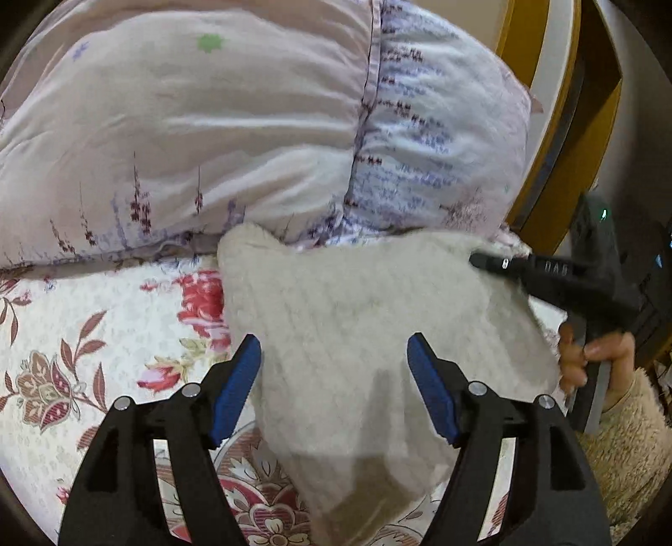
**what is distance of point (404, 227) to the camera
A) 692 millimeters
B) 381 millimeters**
B) 381 millimeters

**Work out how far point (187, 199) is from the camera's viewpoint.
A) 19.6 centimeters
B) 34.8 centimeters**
A) 19.6 centimeters

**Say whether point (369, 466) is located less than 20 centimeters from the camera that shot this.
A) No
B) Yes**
B) Yes

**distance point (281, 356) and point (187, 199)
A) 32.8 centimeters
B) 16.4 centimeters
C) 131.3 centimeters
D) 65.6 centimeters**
B) 16.4 centimeters

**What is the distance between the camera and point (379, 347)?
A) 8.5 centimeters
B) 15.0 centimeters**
B) 15.0 centimeters

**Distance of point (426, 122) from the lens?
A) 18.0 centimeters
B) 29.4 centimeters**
B) 29.4 centimeters

